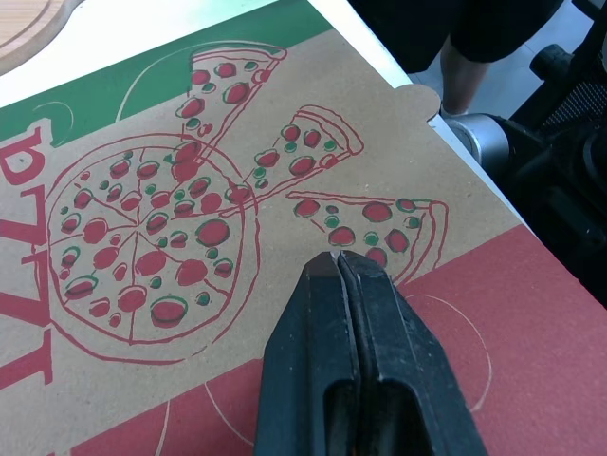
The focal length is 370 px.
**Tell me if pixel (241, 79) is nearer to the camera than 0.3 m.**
Yes

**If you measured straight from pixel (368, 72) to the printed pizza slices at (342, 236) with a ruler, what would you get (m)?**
0.071

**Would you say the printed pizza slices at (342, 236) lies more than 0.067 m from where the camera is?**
Yes

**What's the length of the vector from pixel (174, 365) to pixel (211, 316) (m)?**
0.015

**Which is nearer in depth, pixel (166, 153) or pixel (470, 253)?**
pixel (470, 253)

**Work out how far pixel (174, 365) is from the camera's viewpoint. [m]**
0.099

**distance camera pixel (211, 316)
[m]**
0.104

